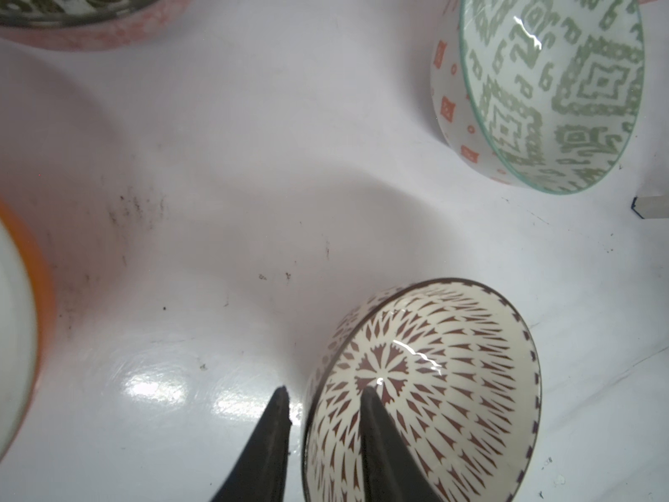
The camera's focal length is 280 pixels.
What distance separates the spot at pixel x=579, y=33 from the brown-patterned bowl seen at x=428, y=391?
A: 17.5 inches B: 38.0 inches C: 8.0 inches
C
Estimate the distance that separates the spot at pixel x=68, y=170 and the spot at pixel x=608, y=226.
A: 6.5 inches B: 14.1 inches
B
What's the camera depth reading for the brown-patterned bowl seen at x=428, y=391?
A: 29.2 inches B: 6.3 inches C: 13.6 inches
B
